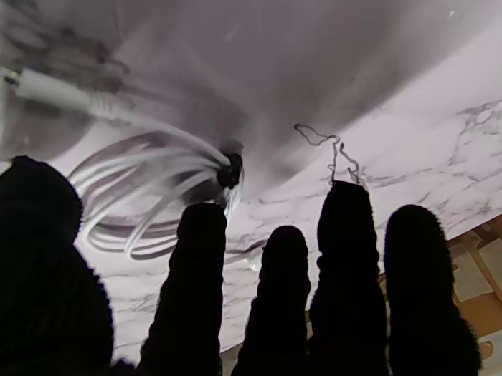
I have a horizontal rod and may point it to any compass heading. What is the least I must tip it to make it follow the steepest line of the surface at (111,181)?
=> 7 deg
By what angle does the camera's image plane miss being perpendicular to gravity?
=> 62 deg
